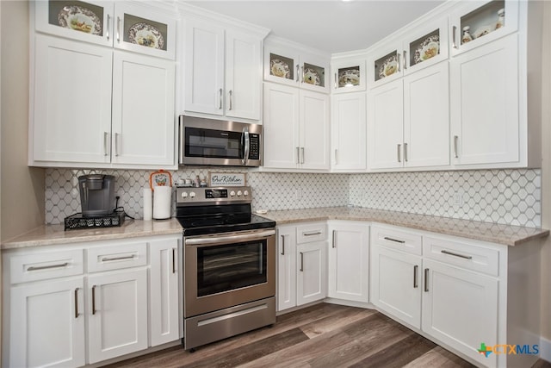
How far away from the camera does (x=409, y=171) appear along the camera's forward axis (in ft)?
7.87

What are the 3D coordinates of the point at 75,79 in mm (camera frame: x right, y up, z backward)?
(-1455, 757, -1813)

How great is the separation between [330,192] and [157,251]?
2.23 m

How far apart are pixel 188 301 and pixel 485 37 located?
9.62 ft

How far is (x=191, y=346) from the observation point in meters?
1.87

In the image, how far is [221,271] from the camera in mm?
1993

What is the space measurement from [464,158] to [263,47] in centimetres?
209

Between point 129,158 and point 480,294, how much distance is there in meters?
2.71

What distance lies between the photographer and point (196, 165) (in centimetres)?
221

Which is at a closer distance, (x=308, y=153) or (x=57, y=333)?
(x=57, y=333)

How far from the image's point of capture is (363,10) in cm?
214

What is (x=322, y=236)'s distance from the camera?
8.35 ft

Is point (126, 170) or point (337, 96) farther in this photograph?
point (337, 96)

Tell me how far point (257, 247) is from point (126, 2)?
2.23 meters

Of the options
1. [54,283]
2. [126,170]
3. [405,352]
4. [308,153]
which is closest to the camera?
[54,283]

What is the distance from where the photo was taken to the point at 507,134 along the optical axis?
1.73 metres

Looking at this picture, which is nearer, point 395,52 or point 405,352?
point 405,352

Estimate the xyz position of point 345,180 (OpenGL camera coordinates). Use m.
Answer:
(0.98, 0.05, -3.47)

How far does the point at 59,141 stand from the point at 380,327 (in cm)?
295

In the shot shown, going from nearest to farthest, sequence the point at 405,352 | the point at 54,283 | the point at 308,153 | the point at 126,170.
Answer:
1. the point at 54,283
2. the point at 405,352
3. the point at 126,170
4. the point at 308,153

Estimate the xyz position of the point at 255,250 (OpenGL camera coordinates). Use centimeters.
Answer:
(-17, -57, -214)

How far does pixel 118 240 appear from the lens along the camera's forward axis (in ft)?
5.54

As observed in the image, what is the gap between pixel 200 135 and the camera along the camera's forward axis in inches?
86.5
